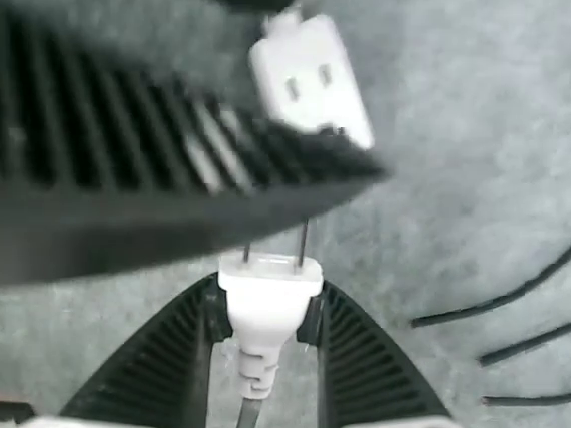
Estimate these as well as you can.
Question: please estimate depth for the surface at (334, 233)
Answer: 19.2 centimeters

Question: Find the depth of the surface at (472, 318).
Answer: 21.6 centimeters

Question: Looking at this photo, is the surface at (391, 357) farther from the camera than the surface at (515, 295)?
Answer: nope

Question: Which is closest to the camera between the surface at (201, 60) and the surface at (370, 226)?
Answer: the surface at (201, 60)

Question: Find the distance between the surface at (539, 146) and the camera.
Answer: 19.5 centimeters

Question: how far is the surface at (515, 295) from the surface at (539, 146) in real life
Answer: 7.0 centimeters

